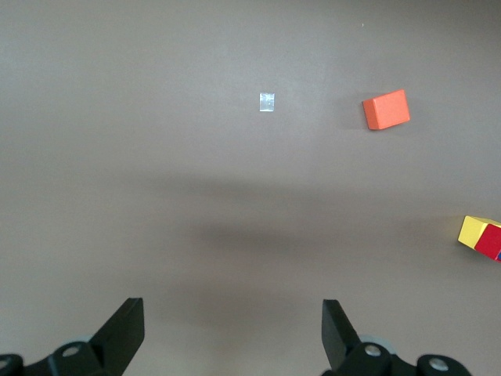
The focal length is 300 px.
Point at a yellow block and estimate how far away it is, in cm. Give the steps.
Position in the image: (473, 225)
Edges: (474, 248), (483, 219)
Size in pixels = √((483 - 474)² + (248 - 219)²) = 30 px
Physical size ≈ 5.3 cm
Distance from the camera = focal length × physical size / size in pixels = 300 × 5.3 / 30 = 53.0 cm
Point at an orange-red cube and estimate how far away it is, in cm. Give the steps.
Position in the image: (387, 110)
Edges: (382, 95), (391, 126)
Size in pixels = √((391 - 382)² + (126 - 95)²) = 32 px
Physical size ≈ 5.1 cm
Distance from the camera = focal length × physical size / size in pixels = 300 × 5.1 / 32 = 47.8 cm
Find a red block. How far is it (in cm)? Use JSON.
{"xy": [488, 246], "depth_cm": 48.4}
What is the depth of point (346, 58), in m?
0.497
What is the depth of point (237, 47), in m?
0.497
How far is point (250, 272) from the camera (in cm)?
57.9
